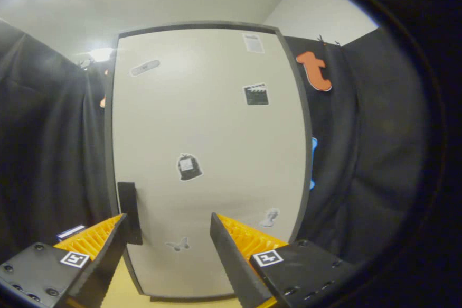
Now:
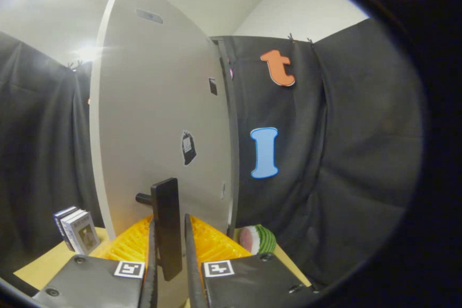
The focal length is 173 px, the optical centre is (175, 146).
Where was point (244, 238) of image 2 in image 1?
hidden
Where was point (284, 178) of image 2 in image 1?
[320, 191]
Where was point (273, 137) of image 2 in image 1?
[314, 147]
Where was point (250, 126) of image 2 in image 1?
hidden
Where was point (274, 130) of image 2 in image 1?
[312, 139]
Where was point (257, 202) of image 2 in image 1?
hidden
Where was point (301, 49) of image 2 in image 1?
[333, 53]
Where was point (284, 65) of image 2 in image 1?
[320, 68]
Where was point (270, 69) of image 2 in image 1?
[307, 72]
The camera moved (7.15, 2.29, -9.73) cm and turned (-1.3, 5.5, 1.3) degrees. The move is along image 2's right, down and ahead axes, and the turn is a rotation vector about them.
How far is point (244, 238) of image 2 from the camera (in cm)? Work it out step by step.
In image 1: hidden, so can't triangulate
Depth by eye: about 65.7 cm
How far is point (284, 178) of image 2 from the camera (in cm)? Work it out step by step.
In image 1: (320, 191)
Lens distortion: too large to triangulate
Depth by eye: about 76.9 cm
